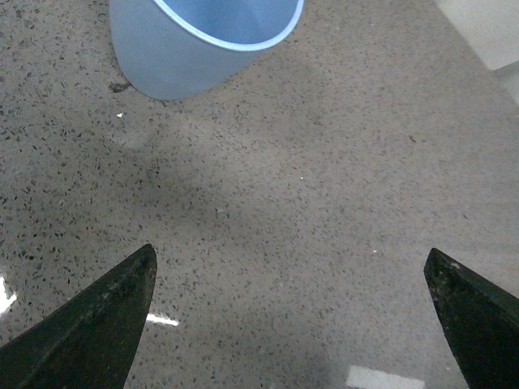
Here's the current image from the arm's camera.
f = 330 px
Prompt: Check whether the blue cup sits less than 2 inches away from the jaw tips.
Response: no

